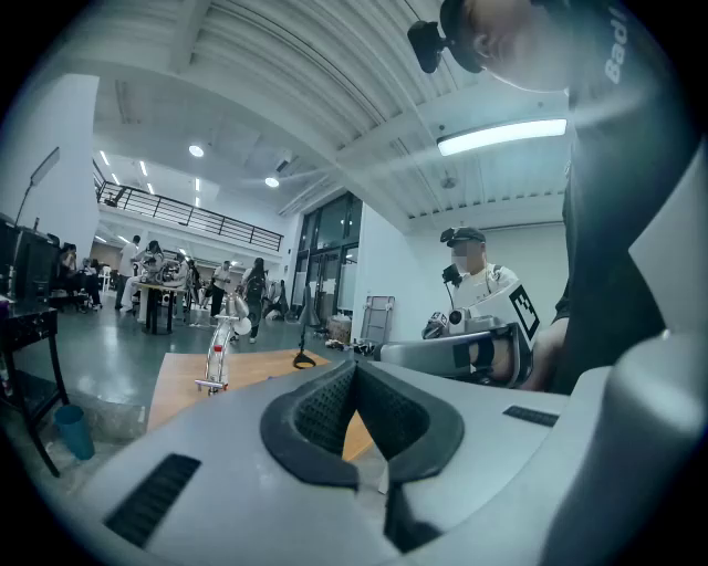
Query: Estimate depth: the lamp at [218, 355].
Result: Maybe 0.45 meters.
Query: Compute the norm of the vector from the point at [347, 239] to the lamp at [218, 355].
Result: Around 4.06 meters.
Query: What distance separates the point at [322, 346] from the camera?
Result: 3.07 meters from the camera.
